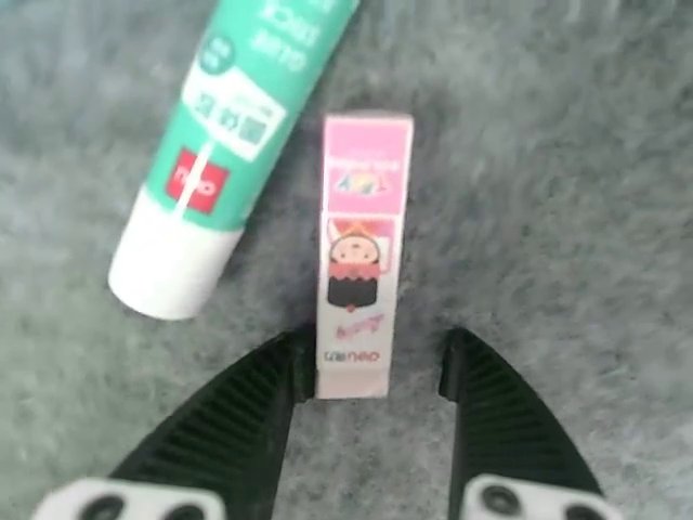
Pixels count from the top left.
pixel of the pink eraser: <362, 250>
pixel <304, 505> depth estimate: 0.141 m
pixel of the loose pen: No loose pen visible
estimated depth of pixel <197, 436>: 0.089 m
